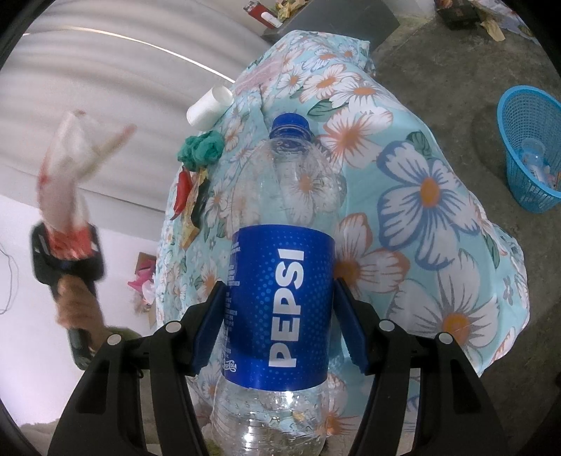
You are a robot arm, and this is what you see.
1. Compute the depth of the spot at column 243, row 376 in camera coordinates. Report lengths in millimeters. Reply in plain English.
In camera coordinates, the spot at column 243, row 376 has a depth of 86 millimeters.
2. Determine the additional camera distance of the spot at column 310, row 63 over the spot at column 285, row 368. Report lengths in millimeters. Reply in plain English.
The spot at column 310, row 63 is farther from the camera than the spot at column 285, row 368 by 125 millimeters.
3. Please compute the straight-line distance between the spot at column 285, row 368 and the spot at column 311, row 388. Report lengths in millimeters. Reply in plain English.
The direct distance between the spot at column 285, row 368 and the spot at column 311, row 388 works out to 25 millimeters.
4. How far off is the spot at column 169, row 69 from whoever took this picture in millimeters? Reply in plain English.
From the viewpoint of this photo, the spot at column 169, row 69 is 745 millimeters away.
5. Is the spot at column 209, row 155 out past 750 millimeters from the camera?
no
